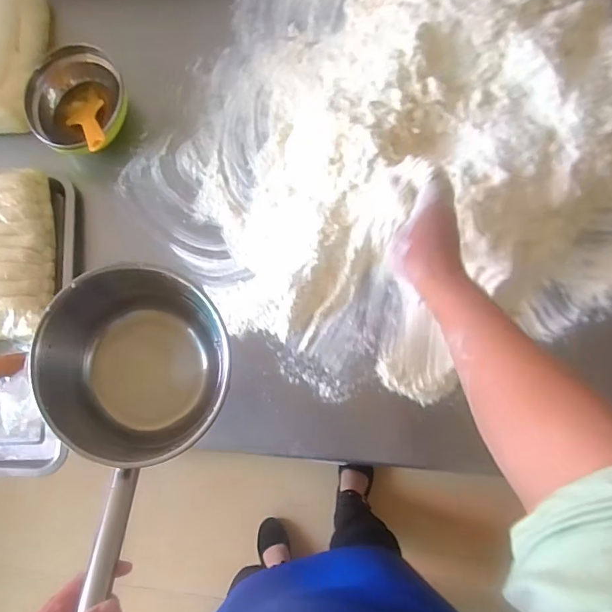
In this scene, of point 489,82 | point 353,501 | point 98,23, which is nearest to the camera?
point 489,82

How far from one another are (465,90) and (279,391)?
0.418m

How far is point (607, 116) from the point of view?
2.125ft

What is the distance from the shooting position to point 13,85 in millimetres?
628

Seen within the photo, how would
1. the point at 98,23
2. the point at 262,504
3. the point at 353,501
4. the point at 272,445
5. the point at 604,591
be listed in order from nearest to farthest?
the point at 604,591 → the point at 272,445 → the point at 98,23 → the point at 353,501 → the point at 262,504

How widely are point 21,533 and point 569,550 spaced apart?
7.137ft

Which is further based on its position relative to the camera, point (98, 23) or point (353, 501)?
point (353, 501)

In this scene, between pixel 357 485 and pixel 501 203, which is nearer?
pixel 501 203

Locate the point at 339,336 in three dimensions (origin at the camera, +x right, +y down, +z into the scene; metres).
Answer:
(0.038, 0.046, 0.631)

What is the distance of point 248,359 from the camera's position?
2.069ft

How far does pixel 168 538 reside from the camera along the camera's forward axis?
117.7cm

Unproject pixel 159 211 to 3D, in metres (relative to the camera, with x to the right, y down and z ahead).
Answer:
(-0.211, -0.125, 0.679)

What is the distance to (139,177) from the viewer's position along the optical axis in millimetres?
694

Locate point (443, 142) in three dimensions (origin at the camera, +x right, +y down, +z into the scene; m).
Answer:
(0.154, -0.182, 0.649)

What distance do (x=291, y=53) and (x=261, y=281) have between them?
311 millimetres

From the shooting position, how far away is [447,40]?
0.645 m

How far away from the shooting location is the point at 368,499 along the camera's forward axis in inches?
48.14

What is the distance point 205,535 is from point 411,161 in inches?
44.74

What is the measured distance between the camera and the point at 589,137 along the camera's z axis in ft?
2.105

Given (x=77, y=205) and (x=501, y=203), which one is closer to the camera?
(x=501, y=203)

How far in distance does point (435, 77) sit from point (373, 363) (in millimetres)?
344

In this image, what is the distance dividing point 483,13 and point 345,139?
0.200 m

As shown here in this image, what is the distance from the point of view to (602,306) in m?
0.641
